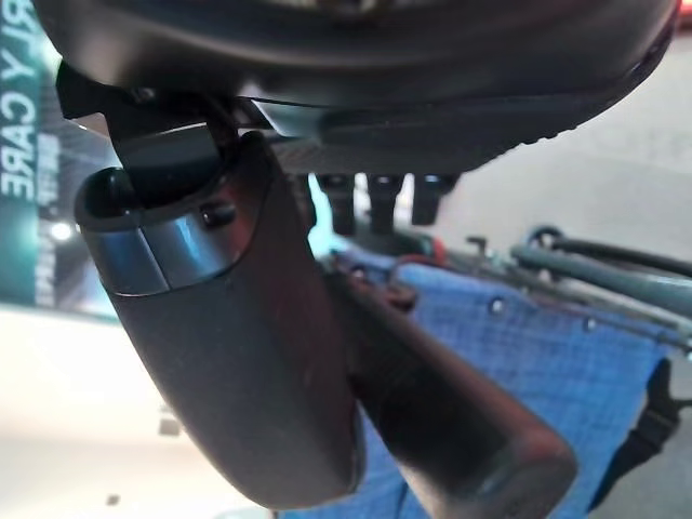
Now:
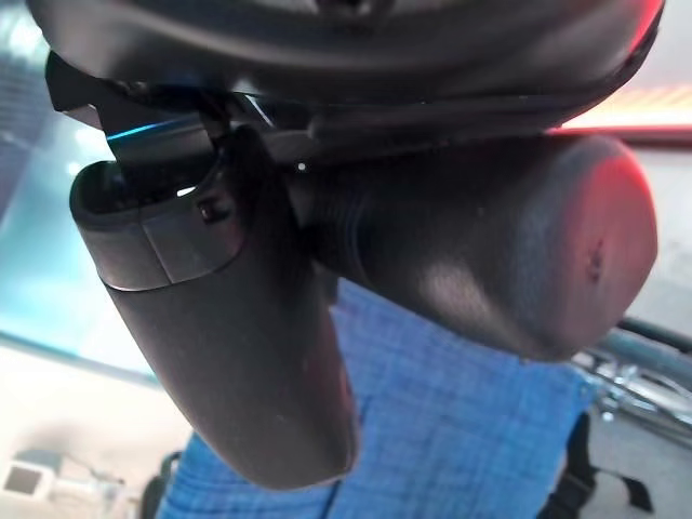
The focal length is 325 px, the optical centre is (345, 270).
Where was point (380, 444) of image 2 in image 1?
hidden
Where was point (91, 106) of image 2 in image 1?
on the gripper
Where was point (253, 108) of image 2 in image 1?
on the gripper
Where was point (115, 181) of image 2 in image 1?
on the gripper
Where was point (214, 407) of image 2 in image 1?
on the gripper
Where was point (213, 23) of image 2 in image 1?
on the gripper
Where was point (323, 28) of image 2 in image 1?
on the gripper
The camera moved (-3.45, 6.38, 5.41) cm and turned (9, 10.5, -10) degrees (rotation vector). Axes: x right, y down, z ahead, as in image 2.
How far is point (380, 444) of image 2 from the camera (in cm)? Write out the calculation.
In image 1: hidden, so can't triangulate
Depth by eye ≈ 25.5 cm
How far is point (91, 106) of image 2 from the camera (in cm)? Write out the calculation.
In image 1: it moves with the camera, so can't triangulate
Depth by eye ≈ 5.6 cm
